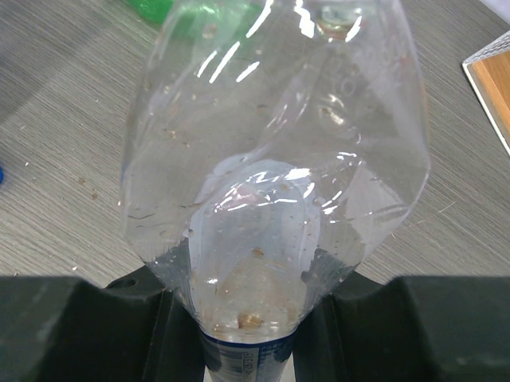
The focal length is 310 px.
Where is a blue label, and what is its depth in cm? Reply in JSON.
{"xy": [249, 360], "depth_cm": 7.4}
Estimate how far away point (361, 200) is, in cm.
29.0
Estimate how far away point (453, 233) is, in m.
0.340
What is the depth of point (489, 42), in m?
0.424
